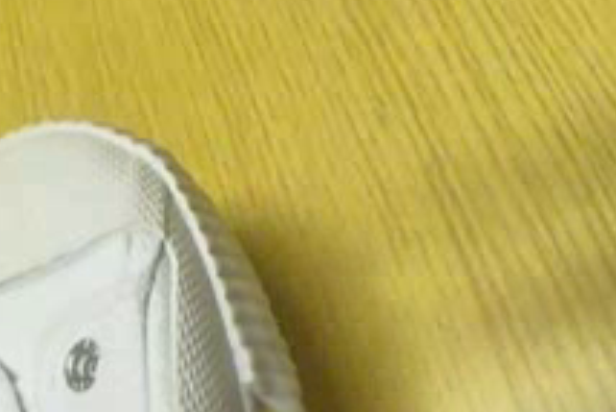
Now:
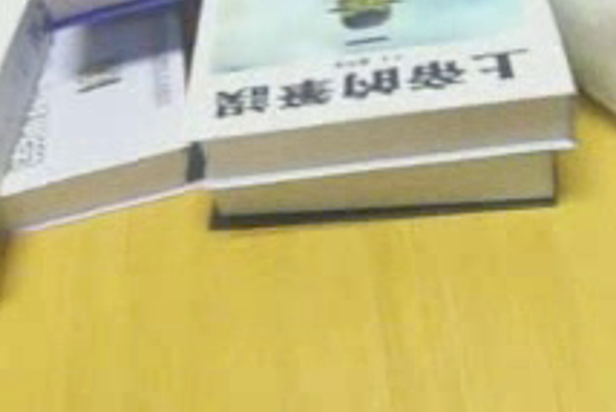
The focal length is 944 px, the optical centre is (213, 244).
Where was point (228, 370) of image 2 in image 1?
[137, 47]
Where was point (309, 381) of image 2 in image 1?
[238, 23]
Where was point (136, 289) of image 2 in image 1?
[6, 5]
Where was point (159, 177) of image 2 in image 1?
out of view
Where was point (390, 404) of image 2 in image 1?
[350, 14]
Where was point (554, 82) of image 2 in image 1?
out of view
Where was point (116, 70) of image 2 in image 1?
out of view
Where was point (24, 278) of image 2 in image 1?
out of view
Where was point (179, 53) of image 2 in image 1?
out of view
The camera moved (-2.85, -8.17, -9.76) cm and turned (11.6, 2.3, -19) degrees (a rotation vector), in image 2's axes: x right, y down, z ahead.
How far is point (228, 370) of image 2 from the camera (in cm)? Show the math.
Same point in image 1: (137, 47)
Lens distortion: too large to triangulate
Depth by eye ≈ 40.9 cm
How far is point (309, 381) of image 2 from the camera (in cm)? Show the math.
Same point in image 1: (238, 23)
Lens distortion: too large to triangulate
Depth by eye ≈ 39.3 cm
